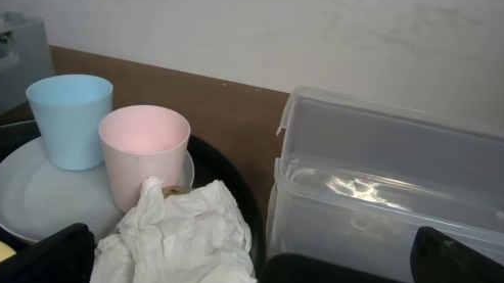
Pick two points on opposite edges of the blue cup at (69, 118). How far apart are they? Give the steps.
Actual span ≈ 10.0 cm
Endpoints: (69, 75), (69, 170)
Span in the image = 170 − 75 = 95 px
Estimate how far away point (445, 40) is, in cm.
53.7
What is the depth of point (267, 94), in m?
0.61
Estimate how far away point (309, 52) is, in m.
0.59
